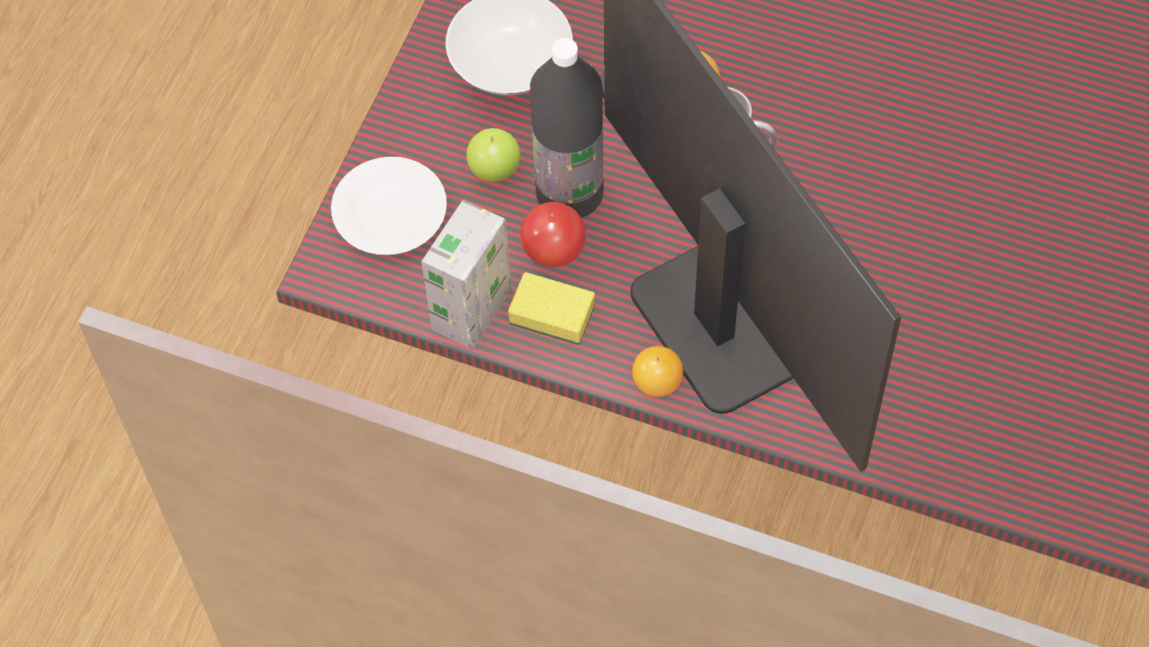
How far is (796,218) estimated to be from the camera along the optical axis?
2345 mm

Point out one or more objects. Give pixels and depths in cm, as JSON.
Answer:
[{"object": "plate", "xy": [388, 205], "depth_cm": 284.1}, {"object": "box", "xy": [467, 273], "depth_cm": 259.7}]

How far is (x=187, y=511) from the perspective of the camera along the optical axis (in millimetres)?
2626

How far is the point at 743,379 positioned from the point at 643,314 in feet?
0.508

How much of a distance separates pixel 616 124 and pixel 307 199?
1.256m

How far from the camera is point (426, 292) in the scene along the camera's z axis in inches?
105.19

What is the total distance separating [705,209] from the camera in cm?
251.9

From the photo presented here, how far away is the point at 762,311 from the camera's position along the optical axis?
2590 millimetres

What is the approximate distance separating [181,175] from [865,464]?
179.9cm

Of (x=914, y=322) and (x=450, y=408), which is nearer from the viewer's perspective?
(x=914, y=322)

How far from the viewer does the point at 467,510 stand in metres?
2.297

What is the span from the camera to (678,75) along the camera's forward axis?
247.1cm

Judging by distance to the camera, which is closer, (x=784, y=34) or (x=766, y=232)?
(x=766, y=232)

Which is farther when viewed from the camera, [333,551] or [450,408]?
[450,408]

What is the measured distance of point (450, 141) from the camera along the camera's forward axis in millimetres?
2893

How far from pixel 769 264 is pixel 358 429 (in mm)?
546

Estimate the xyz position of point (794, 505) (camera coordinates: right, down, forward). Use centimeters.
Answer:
(36.0, 29.8, 359.8)

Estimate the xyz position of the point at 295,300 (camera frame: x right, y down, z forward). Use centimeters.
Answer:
(-35.4, -2.9, 278.8)
